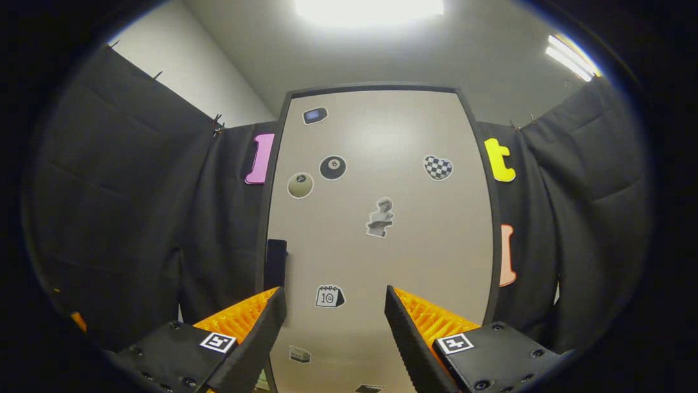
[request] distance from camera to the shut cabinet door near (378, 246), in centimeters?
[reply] 27.3 centimetres
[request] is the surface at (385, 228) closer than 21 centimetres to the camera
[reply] No
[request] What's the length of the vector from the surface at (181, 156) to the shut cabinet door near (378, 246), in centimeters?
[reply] 131.7 centimetres
